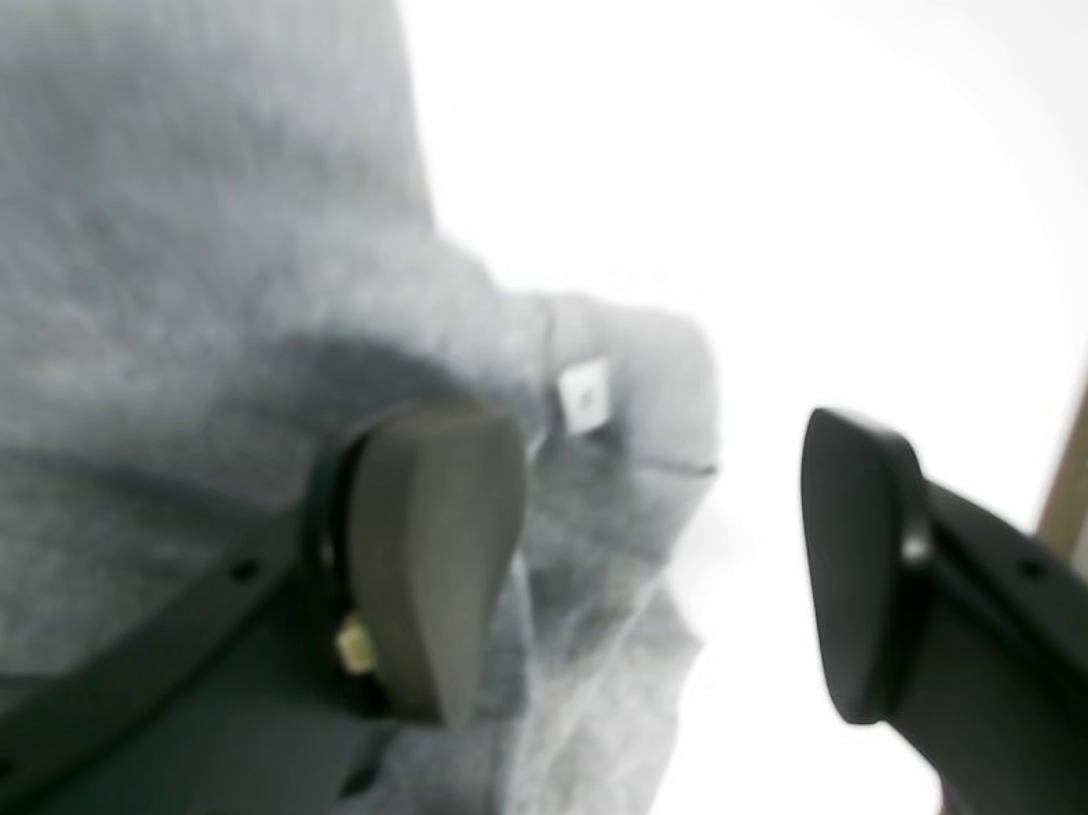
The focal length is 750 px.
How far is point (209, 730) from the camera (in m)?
0.068
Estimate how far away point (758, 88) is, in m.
0.195
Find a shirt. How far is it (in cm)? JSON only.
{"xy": [33, 274], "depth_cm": 13.4}
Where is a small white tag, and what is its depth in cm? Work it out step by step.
Location: (585, 392)
Edges: (580, 362), (595, 429)
Span in the image = √((595 − 580)² + (429 − 362)²) = 69 px
True span ≈ 1.6 cm
Depth = focal length × true span / span in the image = 750 × 1.6 / 69 = 17.4 cm
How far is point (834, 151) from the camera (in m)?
0.208
